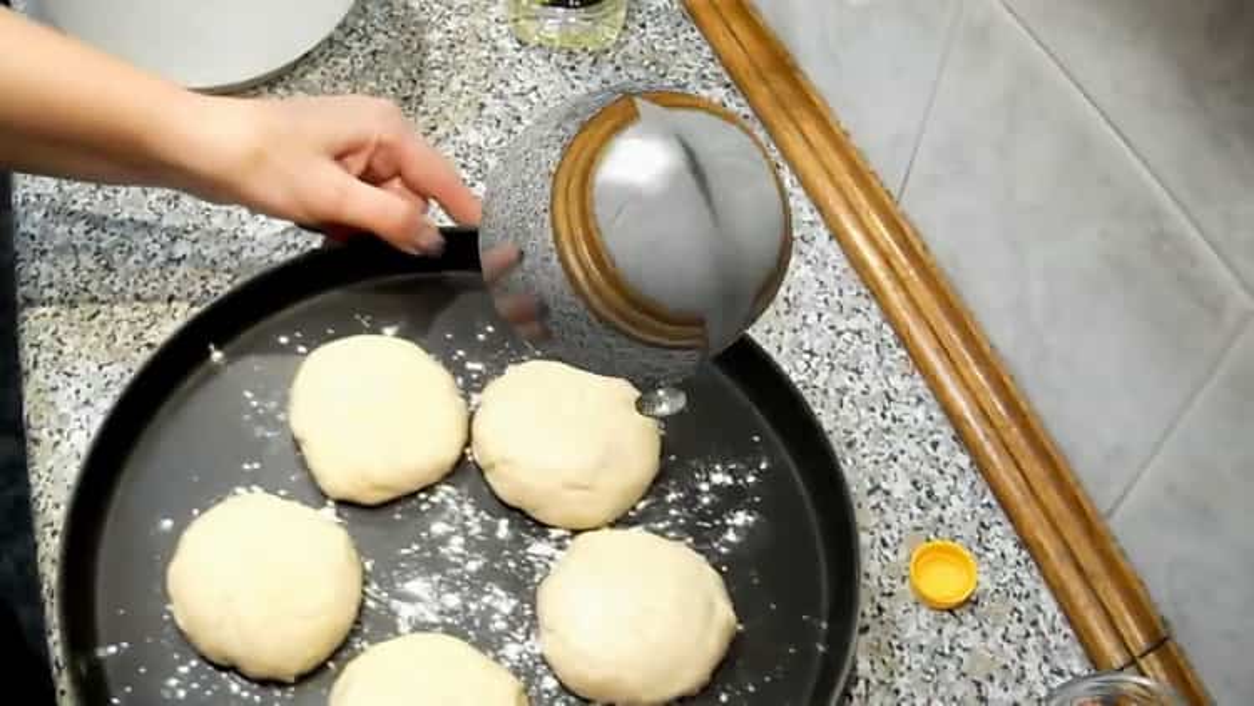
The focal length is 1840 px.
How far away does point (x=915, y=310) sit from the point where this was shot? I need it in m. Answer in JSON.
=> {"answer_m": 1.025}
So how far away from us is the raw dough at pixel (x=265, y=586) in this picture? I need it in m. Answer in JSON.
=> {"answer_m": 0.887}
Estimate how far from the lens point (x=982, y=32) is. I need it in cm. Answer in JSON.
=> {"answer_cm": 93.0}
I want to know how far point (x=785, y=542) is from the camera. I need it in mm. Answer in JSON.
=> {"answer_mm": 934}
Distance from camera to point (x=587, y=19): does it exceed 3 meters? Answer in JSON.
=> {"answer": false}
